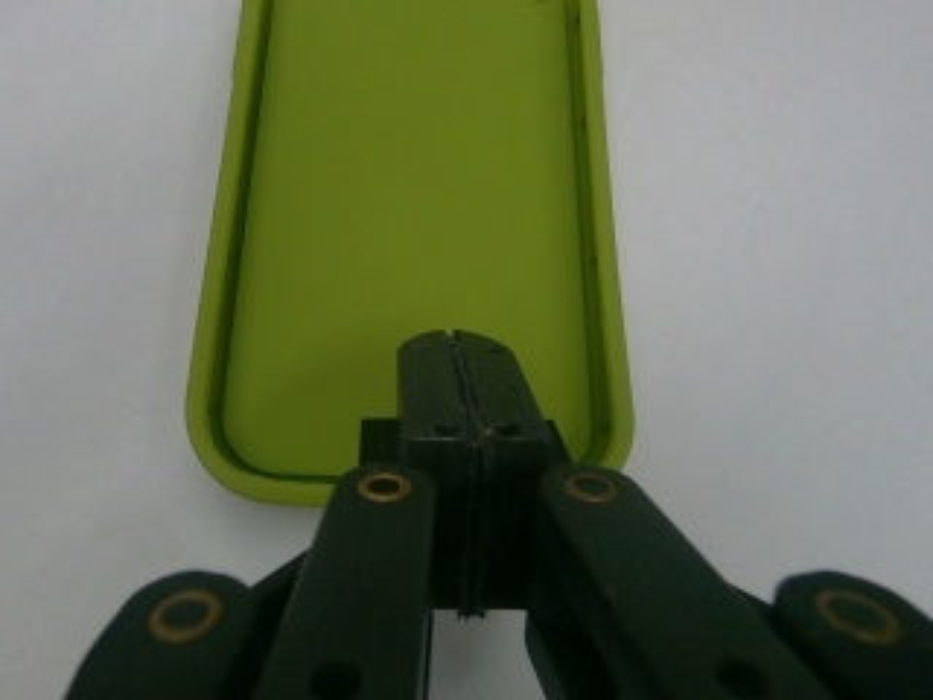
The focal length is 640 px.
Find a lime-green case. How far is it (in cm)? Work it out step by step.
Position in the image: (412, 214)
Edge pixels: (208, 252), (613, 252)
Apparent span = 613 - 208 = 405 px
Actual span ~ 7.8 cm
Distance from the camera = focal length * actual span / apparent span = 640 * 7.8 / 405 = 12.3 cm
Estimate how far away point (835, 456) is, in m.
0.117
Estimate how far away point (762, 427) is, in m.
0.118
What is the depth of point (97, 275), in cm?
12.5
